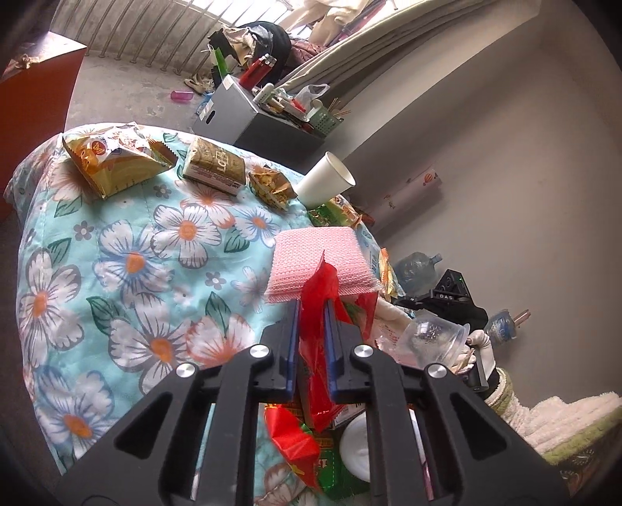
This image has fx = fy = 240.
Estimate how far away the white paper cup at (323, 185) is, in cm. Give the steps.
True size ≈ 6.1 cm
Edges: (309, 170), (335, 197)
Apparent size = √((335 - 309)² + (197 - 170)²) = 37 px
Depth = focal length × true size / apparent size = 240 × 6.1 / 37 = 39.6 cm
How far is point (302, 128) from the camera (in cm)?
109.1
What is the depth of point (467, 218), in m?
1.570
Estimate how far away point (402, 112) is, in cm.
117.8
